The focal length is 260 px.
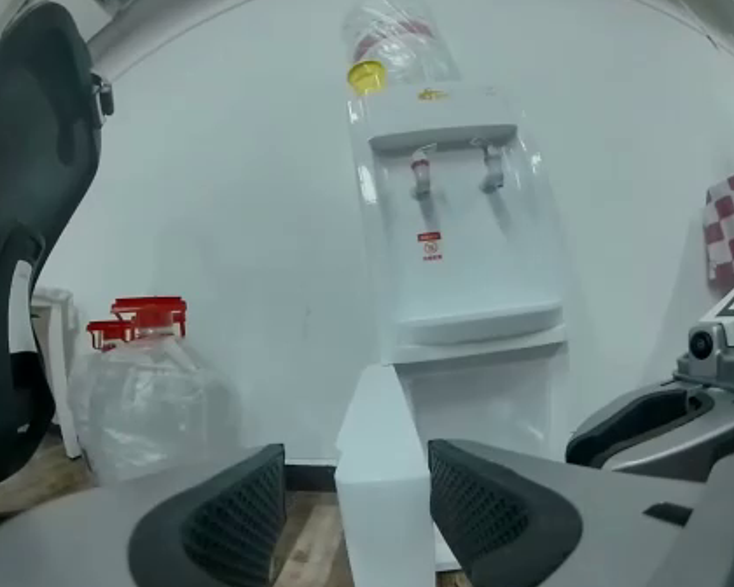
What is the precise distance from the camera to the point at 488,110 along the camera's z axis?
37.2 centimetres

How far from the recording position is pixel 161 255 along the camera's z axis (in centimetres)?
77.4

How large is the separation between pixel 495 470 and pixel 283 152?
88.9cm

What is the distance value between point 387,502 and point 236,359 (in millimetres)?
732

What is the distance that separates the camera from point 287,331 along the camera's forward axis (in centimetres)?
68.4

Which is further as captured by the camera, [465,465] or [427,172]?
[427,172]

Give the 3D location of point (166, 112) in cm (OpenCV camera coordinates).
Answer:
(-85.5, -81.7, 86.9)

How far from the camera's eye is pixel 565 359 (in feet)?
1.160

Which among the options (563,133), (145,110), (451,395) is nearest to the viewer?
(451,395)

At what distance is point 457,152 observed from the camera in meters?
0.403

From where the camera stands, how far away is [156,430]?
0.250 m

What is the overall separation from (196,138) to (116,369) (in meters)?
0.924

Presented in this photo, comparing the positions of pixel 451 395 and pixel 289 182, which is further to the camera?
pixel 289 182

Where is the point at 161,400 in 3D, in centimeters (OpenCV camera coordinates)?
(-26.2, 13.3, 26.6)

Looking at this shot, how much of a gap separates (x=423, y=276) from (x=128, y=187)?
1.257 m

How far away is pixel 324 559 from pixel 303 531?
4.05 inches

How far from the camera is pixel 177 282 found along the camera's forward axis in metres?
0.751

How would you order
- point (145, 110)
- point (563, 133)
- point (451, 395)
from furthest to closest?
point (145, 110) → point (563, 133) → point (451, 395)

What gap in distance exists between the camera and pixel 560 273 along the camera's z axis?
34.0cm

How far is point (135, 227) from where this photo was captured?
0.812 metres

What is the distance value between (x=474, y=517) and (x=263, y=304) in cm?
72.0

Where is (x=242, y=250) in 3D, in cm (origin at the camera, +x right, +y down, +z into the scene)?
(-36.5, -13.1, 72.9)

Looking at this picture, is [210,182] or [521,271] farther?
[210,182]
